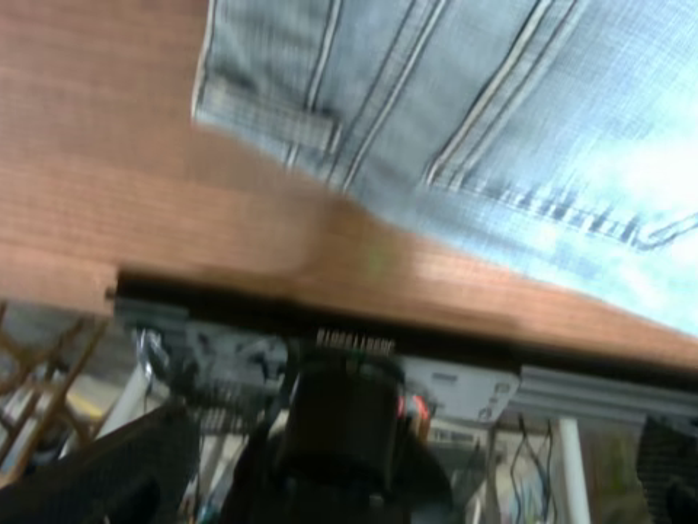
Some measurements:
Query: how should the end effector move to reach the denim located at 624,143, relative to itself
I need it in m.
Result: right 0.080 m; up 0.034 m; forward 0.112 m
